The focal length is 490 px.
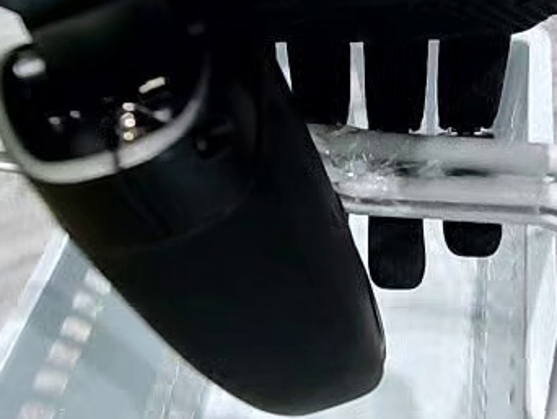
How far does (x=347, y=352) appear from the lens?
82 mm

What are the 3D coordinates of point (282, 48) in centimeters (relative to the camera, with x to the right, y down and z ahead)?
(0.1, -4.2, 12.6)

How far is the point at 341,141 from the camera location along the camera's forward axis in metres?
0.089

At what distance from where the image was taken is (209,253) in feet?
0.203

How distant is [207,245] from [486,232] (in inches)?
3.38

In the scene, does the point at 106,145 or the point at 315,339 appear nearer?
the point at 106,145

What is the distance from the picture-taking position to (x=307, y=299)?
0.071 m

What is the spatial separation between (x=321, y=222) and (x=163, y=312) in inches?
0.98

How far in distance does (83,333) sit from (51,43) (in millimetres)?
277

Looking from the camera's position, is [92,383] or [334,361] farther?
[92,383]

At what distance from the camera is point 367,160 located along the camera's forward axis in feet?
0.286

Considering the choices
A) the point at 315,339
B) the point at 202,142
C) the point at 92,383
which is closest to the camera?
the point at 202,142

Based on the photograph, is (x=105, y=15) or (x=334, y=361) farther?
(x=334, y=361)

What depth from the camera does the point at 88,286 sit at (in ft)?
1.016

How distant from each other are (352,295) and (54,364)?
10.26 inches

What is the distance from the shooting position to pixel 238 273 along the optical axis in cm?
6.5

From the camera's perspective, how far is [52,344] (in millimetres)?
290

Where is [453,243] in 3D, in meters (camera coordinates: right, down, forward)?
(0.047, 0.009, 0.126)

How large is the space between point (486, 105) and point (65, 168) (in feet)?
0.274

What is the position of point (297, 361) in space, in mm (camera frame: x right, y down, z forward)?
(3, 24, 79)

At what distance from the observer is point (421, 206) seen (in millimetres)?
84

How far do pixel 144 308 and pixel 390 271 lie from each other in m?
0.076

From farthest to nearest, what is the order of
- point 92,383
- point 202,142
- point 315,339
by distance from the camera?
1. point 92,383
2. point 315,339
3. point 202,142
